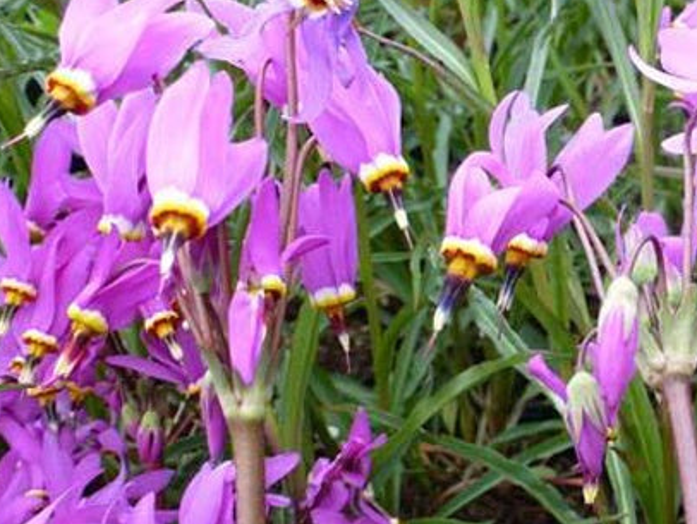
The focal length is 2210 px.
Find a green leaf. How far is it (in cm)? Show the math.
Location: (440, 402)
Edges: (375, 456), (517, 354)
Span in pixels = sqrt((517 - 375)^2 + (456 - 354)^2) = 175 px
Actual span ≈ 2.5 cm
Distance = focal length * actual span / span in pixels = 2210 * 2.5 / 175 = 31.6 cm
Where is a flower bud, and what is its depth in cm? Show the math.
Location: (617, 344)
Edges: (608, 425), (624, 275)
Span in pixels = sqrt((624 - 608)^2 + (425 - 275)^2) = 151 px
Actual span ≈ 1.7 cm
Distance = focal length * actual span / span in pixels = 2210 * 1.7 / 151 = 24.9 cm
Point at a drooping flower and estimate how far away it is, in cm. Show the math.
Location: (531, 164)
Edges: (500, 308), (563, 105)
Span in pixels = sqrt((563 - 500)^2 + (308 - 105)^2) = 213 px
Actual span ≈ 2.7 cm
Distance = focal length * actual span / span in pixels = 2210 * 2.7 / 213 = 28.0 cm
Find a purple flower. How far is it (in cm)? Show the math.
Location: (196, 160)
Edges: (165, 274), (206, 67)
Span in pixels = sqrt((206 - 165)^2 + (274 - 67)^2) = 211 px
Actual span ≈ 2.3 cm
Distance = focal length * actual span / span in pixels = 2210 * 2.3 / 211 = 24.1 cm
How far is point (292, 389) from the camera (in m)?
0.311
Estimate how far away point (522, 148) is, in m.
0.274
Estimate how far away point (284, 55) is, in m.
0.256
